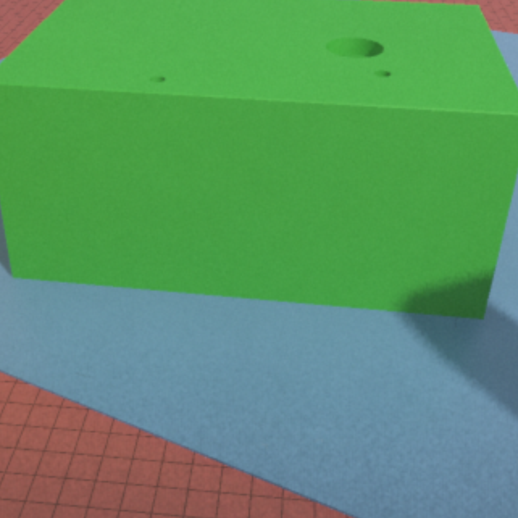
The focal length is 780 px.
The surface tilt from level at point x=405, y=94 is 0 deg.
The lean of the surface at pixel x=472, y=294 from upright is 0 deg.
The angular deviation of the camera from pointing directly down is 55 deg.
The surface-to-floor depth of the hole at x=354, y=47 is 0.6 cm.
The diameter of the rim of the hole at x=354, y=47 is 2.0 cm.
